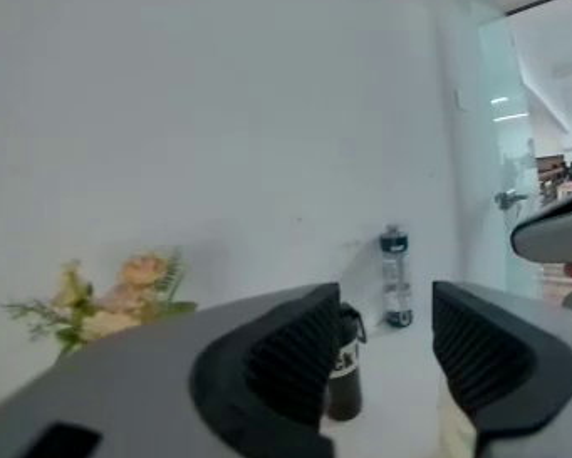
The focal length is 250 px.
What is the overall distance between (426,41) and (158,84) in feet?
2.81

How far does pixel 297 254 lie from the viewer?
0.53 m

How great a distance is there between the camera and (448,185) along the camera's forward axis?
729 mm

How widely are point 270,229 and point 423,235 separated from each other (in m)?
0.47

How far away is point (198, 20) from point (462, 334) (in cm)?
57.4

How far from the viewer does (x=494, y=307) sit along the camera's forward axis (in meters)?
0.07

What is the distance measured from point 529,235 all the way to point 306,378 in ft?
0.52

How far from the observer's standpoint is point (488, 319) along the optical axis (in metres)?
0.06

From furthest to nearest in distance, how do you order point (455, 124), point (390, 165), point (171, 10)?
point (455, 124) > point (390, 165) > point (171, 10)

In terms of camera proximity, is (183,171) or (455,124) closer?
(183,171)

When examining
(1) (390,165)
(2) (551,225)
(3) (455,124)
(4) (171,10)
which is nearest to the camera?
(2) (551,225)

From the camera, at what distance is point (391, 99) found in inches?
23.27

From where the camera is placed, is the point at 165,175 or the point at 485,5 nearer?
the point at 165,175

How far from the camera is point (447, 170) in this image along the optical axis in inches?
28.45

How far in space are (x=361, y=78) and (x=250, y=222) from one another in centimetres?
44.1

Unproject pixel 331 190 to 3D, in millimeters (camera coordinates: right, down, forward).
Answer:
(96, -83, 549)

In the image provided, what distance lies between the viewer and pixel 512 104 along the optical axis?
2.769 feet

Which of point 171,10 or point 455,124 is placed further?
point 455,124

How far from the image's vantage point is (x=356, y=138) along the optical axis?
1.836ft

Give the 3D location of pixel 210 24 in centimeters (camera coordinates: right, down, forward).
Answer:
(-17.5, -36.5, 40.0)

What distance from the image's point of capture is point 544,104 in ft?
6.65

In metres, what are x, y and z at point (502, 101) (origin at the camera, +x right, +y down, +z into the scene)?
(1.015, -0.588, 0.796)

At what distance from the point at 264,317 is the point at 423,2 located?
1.13 metres
